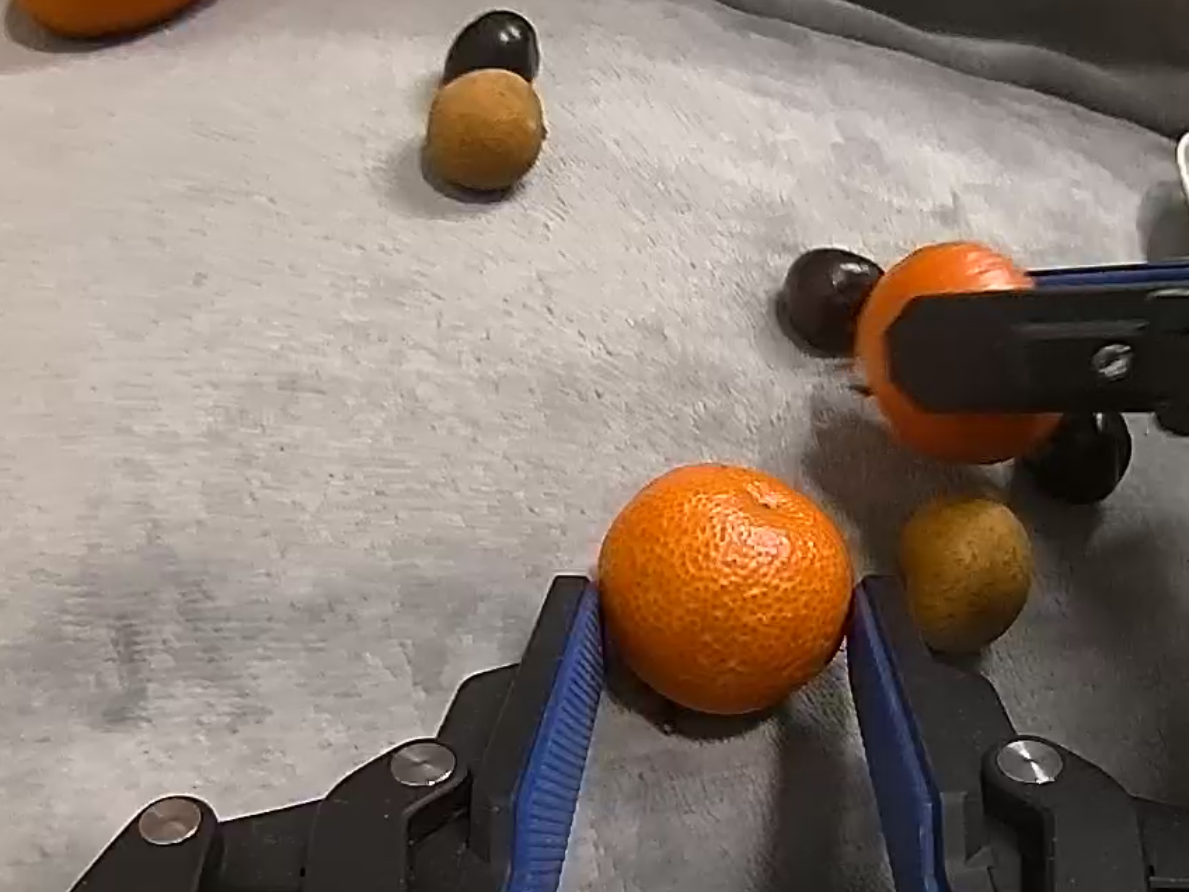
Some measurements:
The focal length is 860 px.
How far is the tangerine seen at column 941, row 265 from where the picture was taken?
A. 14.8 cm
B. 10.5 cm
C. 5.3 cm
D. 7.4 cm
A
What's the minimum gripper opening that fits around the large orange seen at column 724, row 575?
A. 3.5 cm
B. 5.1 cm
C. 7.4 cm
A
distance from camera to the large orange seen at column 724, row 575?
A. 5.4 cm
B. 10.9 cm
B
